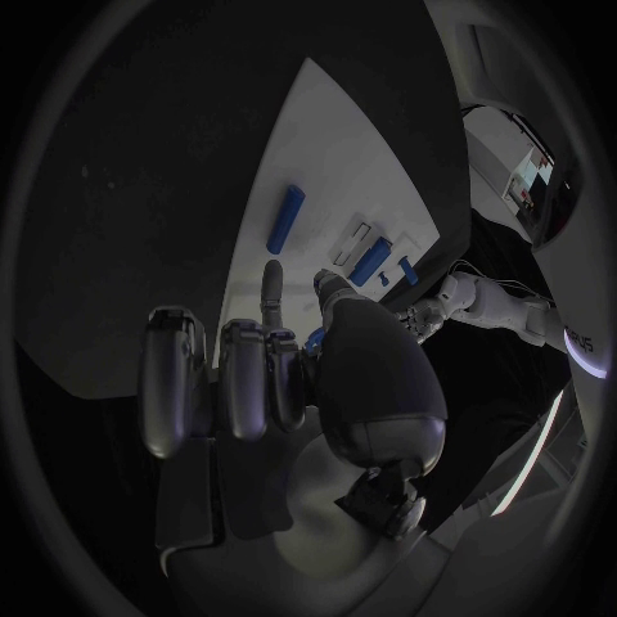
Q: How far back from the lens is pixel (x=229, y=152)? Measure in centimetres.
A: 9.2 cm
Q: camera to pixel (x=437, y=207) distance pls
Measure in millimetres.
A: 227 mm
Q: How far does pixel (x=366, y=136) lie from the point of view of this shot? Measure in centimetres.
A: 11.3 cm
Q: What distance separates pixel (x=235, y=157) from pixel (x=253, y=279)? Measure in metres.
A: 0.106 m
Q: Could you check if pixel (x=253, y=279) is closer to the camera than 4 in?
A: nope
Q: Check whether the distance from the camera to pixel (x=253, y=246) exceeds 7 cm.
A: yep
